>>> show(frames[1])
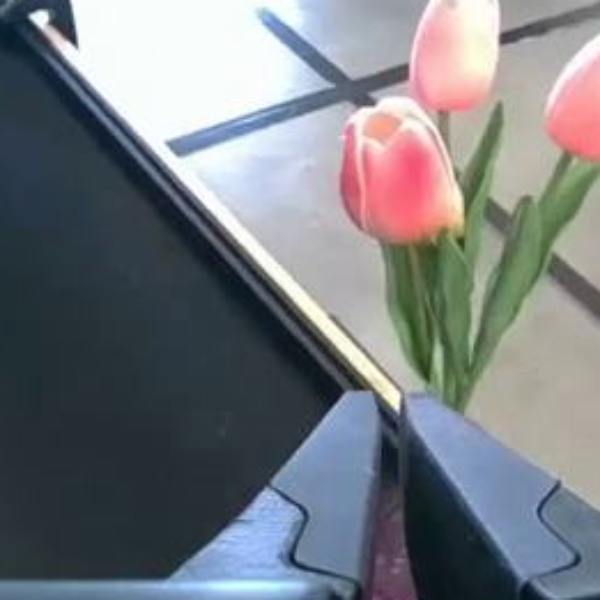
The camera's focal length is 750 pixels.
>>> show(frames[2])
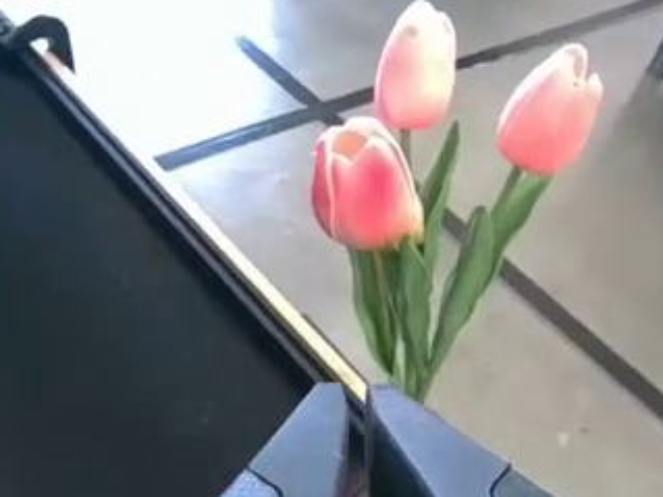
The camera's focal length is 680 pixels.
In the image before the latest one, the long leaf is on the right.
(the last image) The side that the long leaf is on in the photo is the right.
